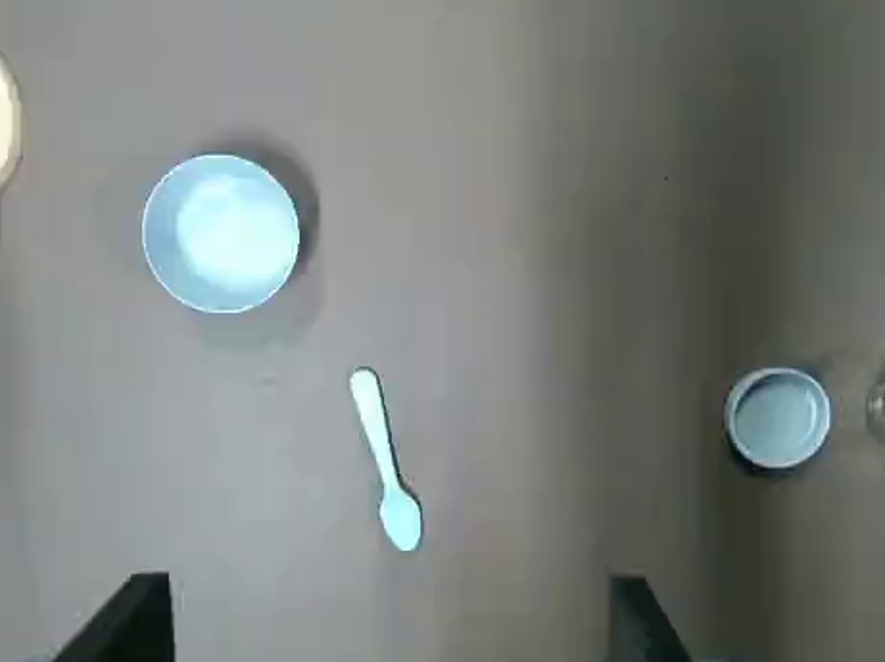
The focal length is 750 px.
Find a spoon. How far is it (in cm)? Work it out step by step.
Pixel: (398, 509)
Opposite edges: (355, 372), (411, 549)
Size in pixels = sqrt((411 - 355)**2 + (549 - 372)**2) = 186 px
Actual size ~ 16.2 cm
Distance from the camera = focal length * actual size / size in pixels = 750 * 16.2 / 186 = 65.3 cm
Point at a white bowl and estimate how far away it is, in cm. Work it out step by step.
Pixel: (219, 229)
Opposite edges: (143, 234), (298, 234)
Size in pixels = 298 - 143 = 155 px
Actual size ~ 11.9 cm
Distance from the camera = focal length * actual size / size in pixels = 750 * 11.9 / 155 = 57.6 cm
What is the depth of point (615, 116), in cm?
59.4
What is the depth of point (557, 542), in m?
0.646
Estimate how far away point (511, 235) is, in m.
0.607
